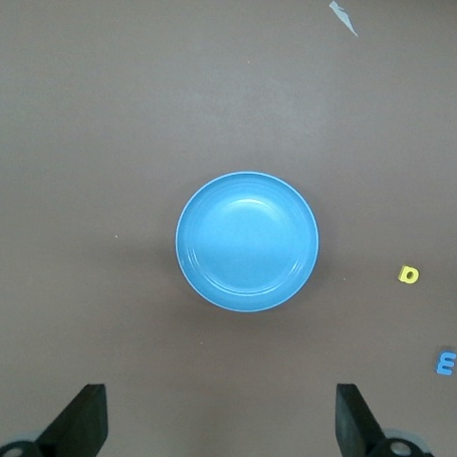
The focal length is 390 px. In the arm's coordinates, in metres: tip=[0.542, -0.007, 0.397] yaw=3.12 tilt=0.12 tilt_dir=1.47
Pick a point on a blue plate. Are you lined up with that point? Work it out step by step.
Blue plate: pixel (247, 228)
Going straight down, the gripper lands at: (242, 230)
Offset right in the picture ≈ 0.008 m
Offset up in the picture ≈ 0.002 m
Picture right, in the arm's axes = (cos(yaw), sin(yaw)) = (cos(3.12), sin(3.12)) = (-1.000, 0.022)
Picture up, in the arm's axes = (-sin(yaw), cos(yaw)) = (-0.022, -1.000)
Move = offset right × picture right + offset up × picture up = 0.008 × (-1.000, 0.022) + 0.002 × (-0.022, -1.000) = (-0.008, -0.002) m
New position = tip + move = (0.542, -0.007) + (-0.008, -0.002) = (0.534, -0.009) m
Length of the move = √((-0.008)² + (-0.002)²) = 0.008 m
Lined up (within 0.02 m)? 0.008 < 0.02, so yes
